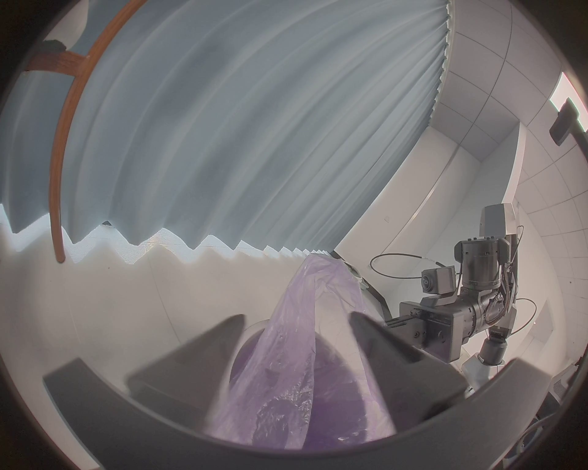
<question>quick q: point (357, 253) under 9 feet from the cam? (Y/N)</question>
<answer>Y</answer>
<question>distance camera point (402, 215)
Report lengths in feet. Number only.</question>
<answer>6.3</answer>
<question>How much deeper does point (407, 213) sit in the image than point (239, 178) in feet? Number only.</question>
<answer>4.6</answer>
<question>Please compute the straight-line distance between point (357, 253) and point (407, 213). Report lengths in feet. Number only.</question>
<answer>2.9</answer>
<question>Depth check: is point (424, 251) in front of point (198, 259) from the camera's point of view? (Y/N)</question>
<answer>N</answer>
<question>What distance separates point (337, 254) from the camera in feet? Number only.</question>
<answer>7.4</answer>
